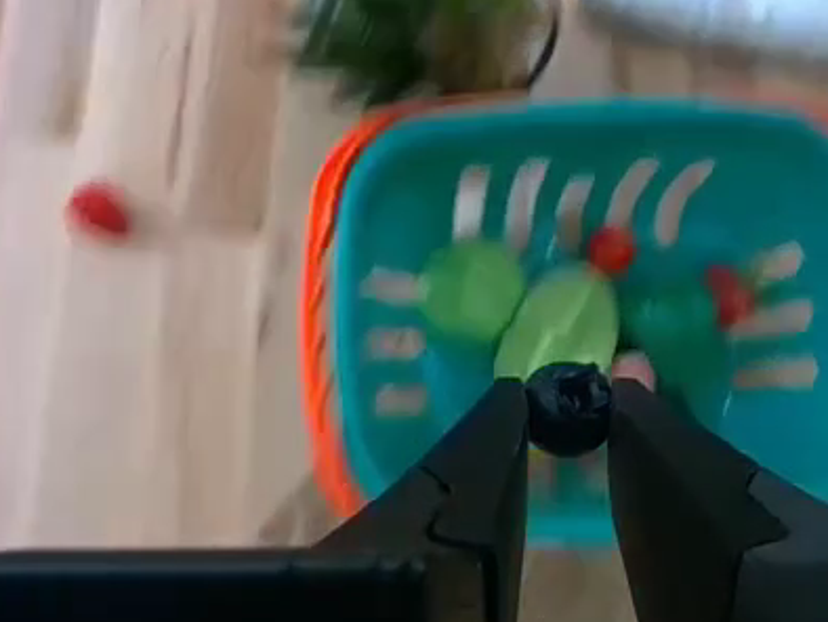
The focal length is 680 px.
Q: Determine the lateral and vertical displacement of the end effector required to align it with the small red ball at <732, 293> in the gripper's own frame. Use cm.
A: right 9.4, down 5.6
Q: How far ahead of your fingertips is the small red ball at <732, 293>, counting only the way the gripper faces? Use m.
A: 0.214
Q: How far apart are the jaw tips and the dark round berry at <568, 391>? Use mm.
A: 8
